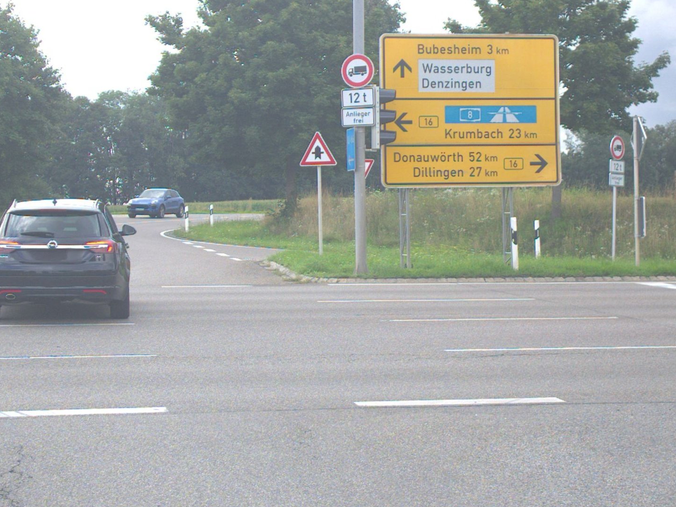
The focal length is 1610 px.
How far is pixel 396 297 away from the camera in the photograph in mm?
23142

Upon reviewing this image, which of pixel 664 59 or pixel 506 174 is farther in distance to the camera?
pixel 664 59

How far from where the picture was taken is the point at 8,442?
1032 cm

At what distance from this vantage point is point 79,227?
60.4 feet

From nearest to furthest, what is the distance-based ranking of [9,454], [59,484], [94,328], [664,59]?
[59,484] < [9,454] < [94,328] < [664,59]

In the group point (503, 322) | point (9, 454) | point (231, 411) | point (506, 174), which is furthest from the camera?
point (506, 174)

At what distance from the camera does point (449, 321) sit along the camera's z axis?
19211 millimetres

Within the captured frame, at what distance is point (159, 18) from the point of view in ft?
198

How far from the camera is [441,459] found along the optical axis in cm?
982

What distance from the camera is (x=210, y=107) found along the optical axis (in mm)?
59388

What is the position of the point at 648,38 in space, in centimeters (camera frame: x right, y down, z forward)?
(915, -629, 4774)

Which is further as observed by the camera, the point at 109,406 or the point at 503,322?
the point at 503,322

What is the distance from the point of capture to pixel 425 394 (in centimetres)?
1264

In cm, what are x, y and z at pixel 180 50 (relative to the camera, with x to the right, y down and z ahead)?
(-606, -779, 6195)

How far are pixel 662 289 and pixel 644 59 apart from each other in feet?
72.0

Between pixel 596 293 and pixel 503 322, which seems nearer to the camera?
pixel 503 322

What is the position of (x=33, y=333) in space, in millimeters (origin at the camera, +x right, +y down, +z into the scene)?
(-3381, 886, 17848)

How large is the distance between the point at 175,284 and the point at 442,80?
6.94 m

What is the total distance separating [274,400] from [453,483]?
11.5ft

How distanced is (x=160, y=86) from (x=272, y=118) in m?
4.89

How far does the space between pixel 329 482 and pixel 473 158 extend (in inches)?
844

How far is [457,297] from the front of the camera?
23363 mm

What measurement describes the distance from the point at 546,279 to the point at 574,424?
55.6 feet
